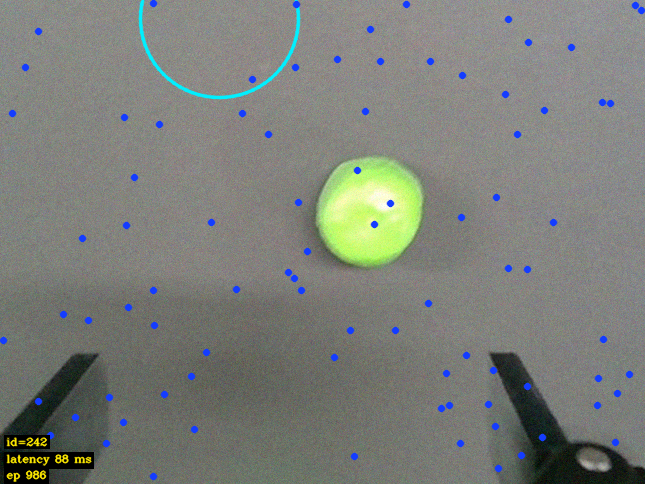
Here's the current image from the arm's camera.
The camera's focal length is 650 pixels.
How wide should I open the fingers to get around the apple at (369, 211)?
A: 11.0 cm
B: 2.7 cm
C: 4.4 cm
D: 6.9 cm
D
